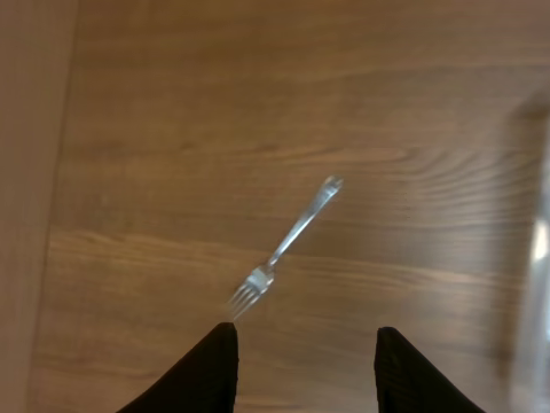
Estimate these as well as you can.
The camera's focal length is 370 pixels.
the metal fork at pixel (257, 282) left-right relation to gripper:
left
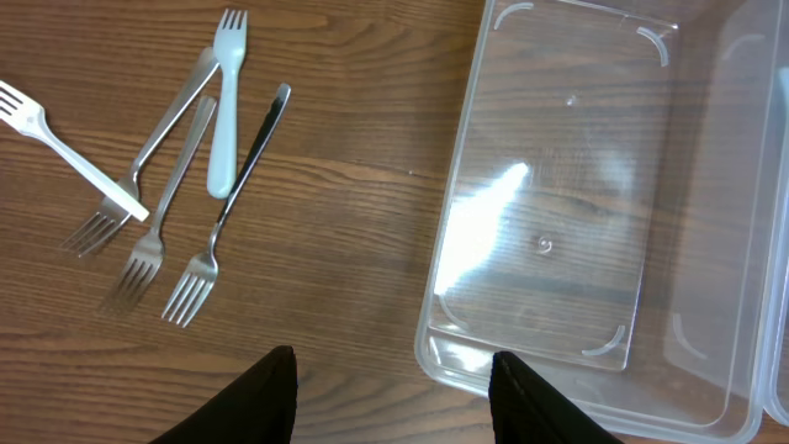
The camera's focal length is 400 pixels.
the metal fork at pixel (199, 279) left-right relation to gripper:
left
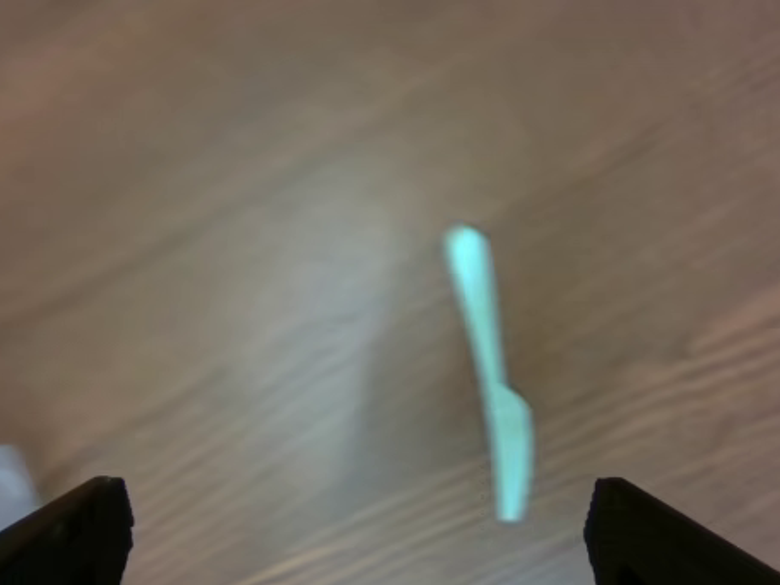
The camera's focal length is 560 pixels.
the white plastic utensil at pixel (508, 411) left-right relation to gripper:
right
